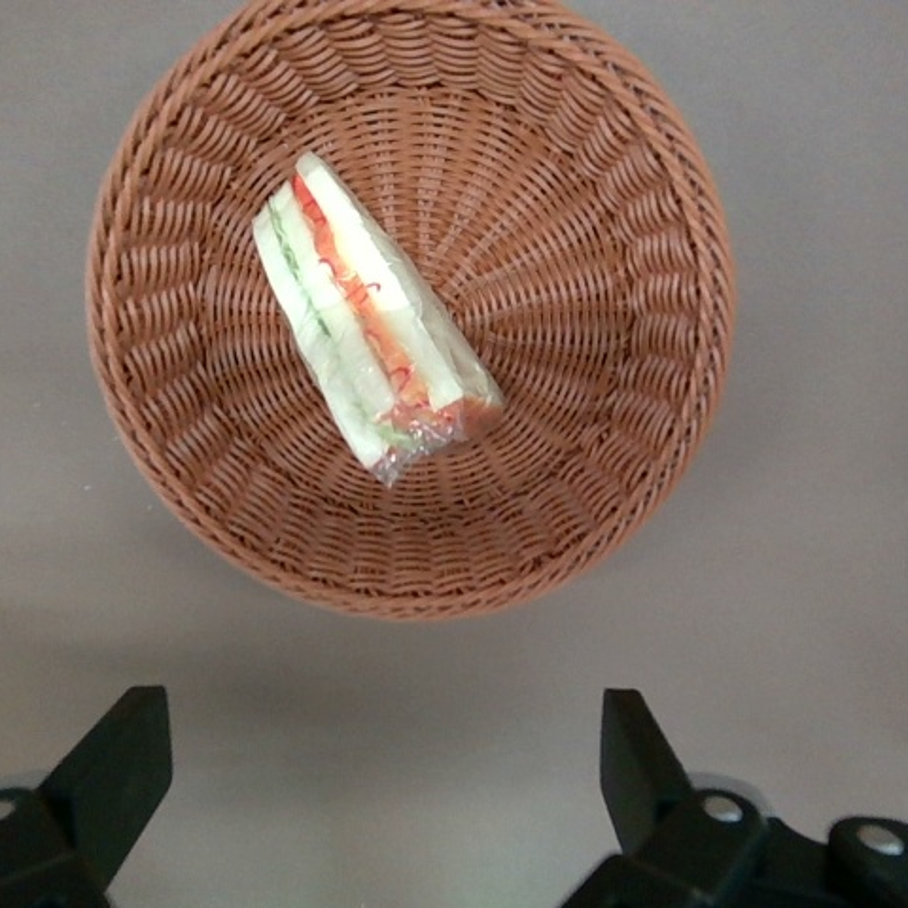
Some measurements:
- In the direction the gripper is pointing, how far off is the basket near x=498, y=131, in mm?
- about 209 mm
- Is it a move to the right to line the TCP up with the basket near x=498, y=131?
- yep
